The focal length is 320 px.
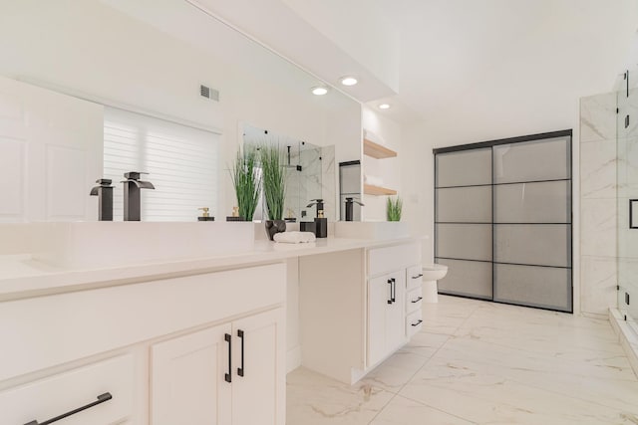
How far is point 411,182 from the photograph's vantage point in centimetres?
446

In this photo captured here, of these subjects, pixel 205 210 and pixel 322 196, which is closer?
pixel 205 210

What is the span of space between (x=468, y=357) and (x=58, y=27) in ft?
9.29

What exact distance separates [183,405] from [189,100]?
1.11m

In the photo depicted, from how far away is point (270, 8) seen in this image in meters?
1.54

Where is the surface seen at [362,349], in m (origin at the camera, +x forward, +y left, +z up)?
(1.92, -0.26, -0.81)

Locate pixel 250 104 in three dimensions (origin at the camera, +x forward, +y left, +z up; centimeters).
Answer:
(167, 35, 56)

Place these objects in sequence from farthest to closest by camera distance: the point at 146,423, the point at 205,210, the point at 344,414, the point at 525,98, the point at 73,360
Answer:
the point at 525,98
the point at 344,414
the point at 205,210
the point at 146,423
the point at 73,360

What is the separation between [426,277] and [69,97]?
3.42 meters

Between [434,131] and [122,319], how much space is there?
4234 mm

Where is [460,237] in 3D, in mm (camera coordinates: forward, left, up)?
(4090, -1782, -315)

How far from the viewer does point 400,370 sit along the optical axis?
2.17 metres

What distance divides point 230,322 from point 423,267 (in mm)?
3086

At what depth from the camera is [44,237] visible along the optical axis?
0.92m

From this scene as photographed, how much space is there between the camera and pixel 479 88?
3.94 meters

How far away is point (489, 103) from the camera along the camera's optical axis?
3.88 meters

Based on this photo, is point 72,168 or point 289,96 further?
point 289,96

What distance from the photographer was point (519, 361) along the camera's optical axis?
2.28m

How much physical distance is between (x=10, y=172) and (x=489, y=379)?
2521mm

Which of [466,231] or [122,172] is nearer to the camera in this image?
[122,172]

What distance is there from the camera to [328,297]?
2.10 metres

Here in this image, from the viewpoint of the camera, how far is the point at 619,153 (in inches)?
124

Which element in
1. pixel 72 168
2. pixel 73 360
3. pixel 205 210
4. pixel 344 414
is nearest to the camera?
pixel 73 360
